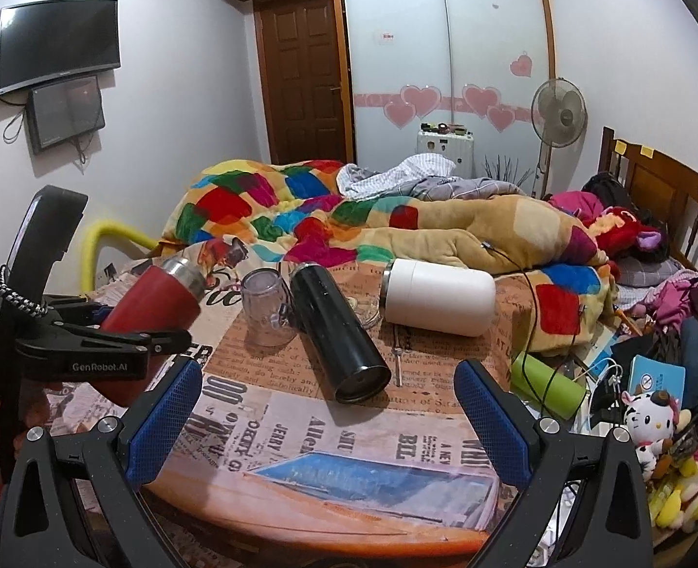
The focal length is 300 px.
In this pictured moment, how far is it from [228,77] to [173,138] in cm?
95.6

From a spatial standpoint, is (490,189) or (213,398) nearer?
(213,398)

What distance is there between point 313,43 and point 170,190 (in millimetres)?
1886

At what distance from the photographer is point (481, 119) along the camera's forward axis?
5.772ft

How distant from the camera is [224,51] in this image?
6.038ft

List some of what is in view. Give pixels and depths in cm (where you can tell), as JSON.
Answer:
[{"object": "green bottle", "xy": [546, 384], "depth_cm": 42.9}, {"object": "round table", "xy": [314, 524], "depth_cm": 20.8}, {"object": "white cup", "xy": [440, 302], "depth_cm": 34.0}, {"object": "black flask", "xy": [339, 335], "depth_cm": 31.8}, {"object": "patchwork quilt", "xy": [314, 214], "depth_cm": 86.8}, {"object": "clear glass cup", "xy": [263, 309]}]

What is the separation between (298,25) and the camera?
6.569 feet

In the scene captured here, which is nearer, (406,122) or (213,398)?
(213,398)

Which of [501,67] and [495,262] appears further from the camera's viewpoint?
[501,67]

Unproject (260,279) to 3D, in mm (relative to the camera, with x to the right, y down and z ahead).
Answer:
(-111, -5, 367)

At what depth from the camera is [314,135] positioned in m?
2.650

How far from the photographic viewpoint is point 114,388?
147 millimetres

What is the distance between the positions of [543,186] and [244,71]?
273.5 cm

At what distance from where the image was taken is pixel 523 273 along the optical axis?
0.609 meters

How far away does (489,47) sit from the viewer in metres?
1.432

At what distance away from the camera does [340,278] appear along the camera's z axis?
2.016ft

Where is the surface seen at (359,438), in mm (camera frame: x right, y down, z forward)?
(13, 158, 281)

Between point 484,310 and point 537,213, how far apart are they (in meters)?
0.453
